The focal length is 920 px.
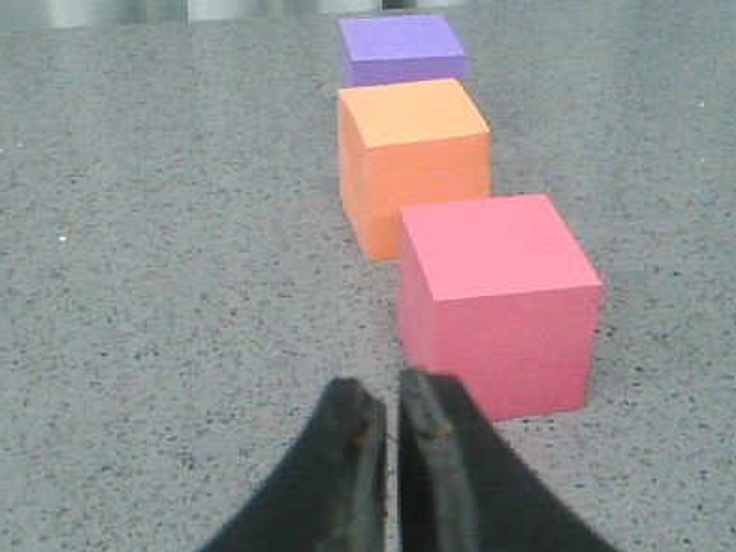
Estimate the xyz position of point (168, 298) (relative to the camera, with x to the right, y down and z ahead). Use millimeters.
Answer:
(-87, 10, 406)

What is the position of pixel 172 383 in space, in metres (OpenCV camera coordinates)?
(-0.076, 0.041, 0.364)

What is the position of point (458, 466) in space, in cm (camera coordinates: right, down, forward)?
(0.9, 1.9, 9.3)

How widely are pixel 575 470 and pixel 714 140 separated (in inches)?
10.64

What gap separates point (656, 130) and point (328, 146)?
19.0cm

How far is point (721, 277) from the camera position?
1.366 feet

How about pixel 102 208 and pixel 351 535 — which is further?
pixel 102 208

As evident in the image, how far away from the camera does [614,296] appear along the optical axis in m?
0.406

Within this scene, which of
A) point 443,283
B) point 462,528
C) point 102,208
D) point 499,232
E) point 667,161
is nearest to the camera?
point 462,528

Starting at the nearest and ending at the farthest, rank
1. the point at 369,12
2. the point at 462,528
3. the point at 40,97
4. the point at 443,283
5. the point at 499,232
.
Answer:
the point at 462,528 < the point at 443,283 < the point at 499,232 < the point at 40,97 < the point at 369,12

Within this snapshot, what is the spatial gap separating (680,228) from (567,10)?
295mm

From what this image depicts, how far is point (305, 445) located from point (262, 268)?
1.070ft

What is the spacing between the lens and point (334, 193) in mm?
478

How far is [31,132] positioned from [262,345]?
0.782 ft

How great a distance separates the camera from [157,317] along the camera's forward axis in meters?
0.396

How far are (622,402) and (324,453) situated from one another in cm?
27.7

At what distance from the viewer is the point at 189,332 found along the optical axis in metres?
0.388

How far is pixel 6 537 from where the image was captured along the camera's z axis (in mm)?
307

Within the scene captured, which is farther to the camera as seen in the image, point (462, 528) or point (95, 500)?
point (95, 500)

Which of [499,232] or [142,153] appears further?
[142,153]

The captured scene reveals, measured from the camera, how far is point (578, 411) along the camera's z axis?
1.150 feet

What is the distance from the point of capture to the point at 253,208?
46.6 centimetres

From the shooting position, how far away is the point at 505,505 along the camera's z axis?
85 mm
